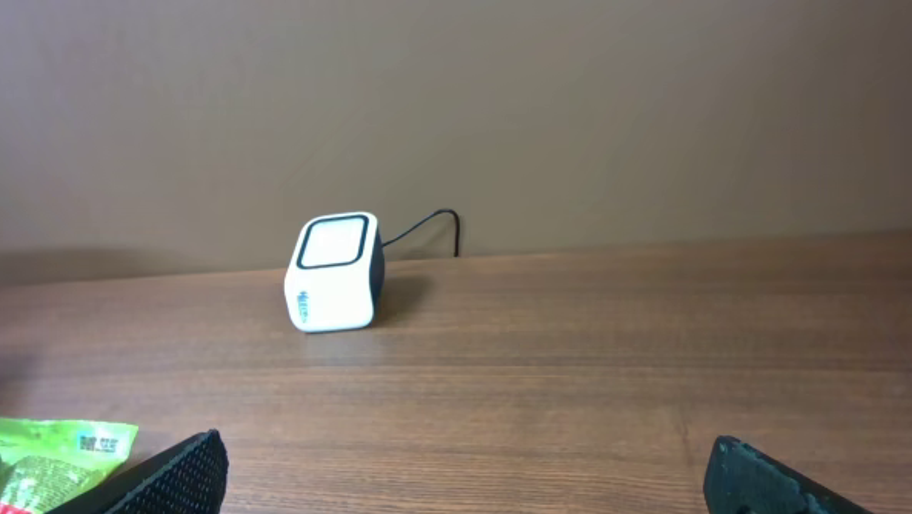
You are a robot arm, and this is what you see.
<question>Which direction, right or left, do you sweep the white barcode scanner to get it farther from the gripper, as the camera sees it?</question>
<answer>left</answer>
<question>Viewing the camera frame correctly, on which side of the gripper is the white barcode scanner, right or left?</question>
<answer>left</answer>
